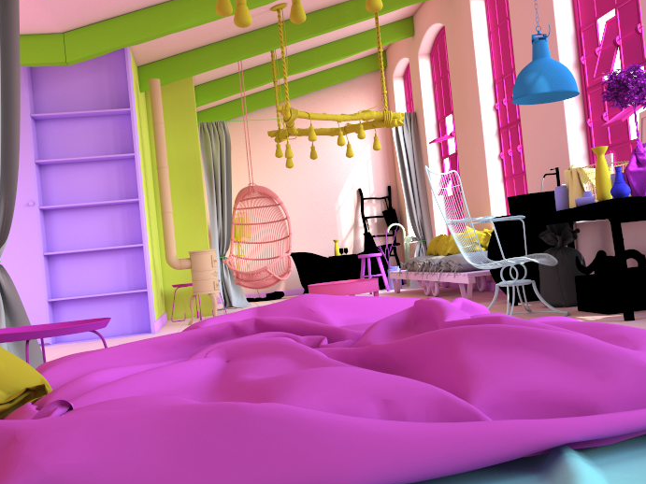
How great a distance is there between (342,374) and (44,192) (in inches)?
312

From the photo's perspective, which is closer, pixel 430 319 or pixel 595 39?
pixel 430 319

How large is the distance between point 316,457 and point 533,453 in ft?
1.20

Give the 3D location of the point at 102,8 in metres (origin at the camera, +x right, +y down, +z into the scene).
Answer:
(-1.98, -2.11, 7.62)

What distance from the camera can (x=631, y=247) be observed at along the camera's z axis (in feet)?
21.5

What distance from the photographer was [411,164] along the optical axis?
1268cm

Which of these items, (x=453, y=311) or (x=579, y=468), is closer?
(x=579, y=468)

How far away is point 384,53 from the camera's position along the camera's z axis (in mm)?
14501

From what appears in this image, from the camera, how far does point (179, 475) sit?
124 cm

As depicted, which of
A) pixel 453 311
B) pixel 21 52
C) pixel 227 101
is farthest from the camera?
pixel 227 101

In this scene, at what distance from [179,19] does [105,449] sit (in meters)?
7.29

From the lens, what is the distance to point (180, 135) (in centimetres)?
1095

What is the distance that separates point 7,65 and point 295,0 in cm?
177

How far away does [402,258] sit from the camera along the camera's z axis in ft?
48.0

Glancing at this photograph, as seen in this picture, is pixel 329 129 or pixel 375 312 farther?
pixel 329 129

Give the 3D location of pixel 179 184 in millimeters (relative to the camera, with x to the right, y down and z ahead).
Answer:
(-1863, -749, 10934)

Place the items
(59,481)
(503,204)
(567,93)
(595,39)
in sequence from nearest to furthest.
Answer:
(59,481)
(567,93)
(595,39)
(503,204)

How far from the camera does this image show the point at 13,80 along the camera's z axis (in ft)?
13.9

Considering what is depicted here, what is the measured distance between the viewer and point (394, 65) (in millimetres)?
13930

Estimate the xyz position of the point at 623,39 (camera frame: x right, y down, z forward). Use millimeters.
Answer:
(2510, -1695, 6771)

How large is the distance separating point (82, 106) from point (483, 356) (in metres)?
8.04

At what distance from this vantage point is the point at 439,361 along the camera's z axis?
1.61 metres

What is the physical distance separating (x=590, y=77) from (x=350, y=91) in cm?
751
